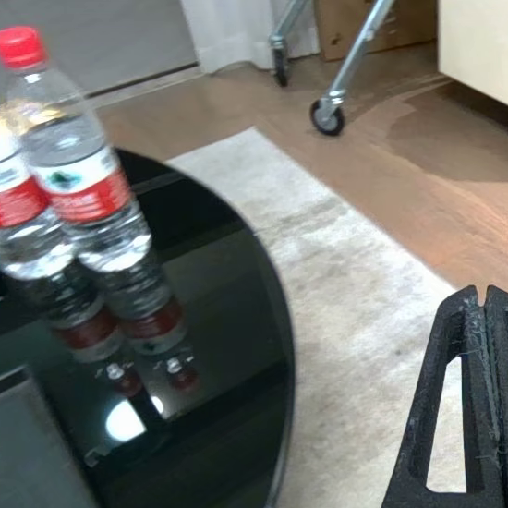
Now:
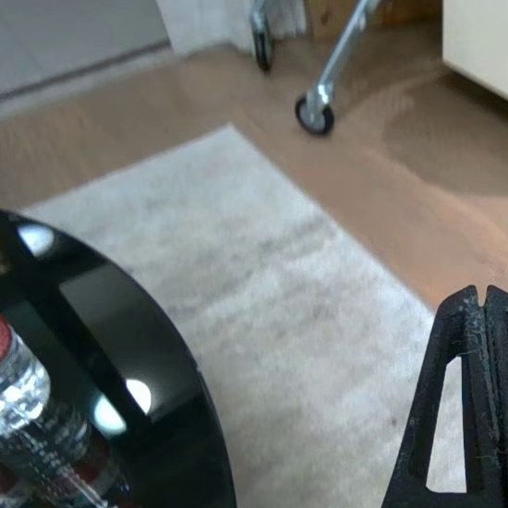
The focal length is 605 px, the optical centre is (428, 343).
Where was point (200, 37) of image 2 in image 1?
[225, 59]
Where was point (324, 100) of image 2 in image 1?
[336, 103]
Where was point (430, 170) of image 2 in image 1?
[429, 162]
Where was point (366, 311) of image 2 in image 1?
[373, 270]
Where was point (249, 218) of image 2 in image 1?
[271, 200]
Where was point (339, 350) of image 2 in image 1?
[350, 300]
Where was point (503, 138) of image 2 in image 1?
[494, 136]
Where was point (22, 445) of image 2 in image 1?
[133, 274]
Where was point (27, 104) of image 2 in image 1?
hidden
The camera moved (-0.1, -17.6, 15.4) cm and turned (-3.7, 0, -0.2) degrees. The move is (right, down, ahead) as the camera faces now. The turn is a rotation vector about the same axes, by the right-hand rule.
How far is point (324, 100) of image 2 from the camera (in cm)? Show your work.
In image 1: (336, 103)
Lens distortion: small
With the camera's turn undone = (336, 103) rotated by (3.7, 0, 0.2) degrees = (334, 56)
Disparity in y = 56 - 100 = -44 px
Pixels from centre = 56 - 343 = -287 px
Depth = (focal length × move down - pixels from centre × move ahead) / disparity = (605 × (-17.6) - (-287) × 15.4) / (-44) = (-10648 - (-4419.8)) / (-44) = -6228.2 / (-44) = 141.5 cm
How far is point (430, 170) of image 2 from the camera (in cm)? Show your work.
In image 1: (429, 162)
Lens distortion: small
With the camera's turn undone = (429, 162) rotated by (3.7, 0, 0.2) degrees = (430, 119)
Disparity in y = 119 - 170 = -51 px
Pixels from centre = 119 - 343 = -224 px
Depth = (focal length × move down - pixels from centre × move ahead) / disparity = (605 × (-17.6) - (-224) × 15.4) / (-51) = (-10648 - (-3449.6)) / (-51) = -7198.4 / (-51) = 141.1 cm
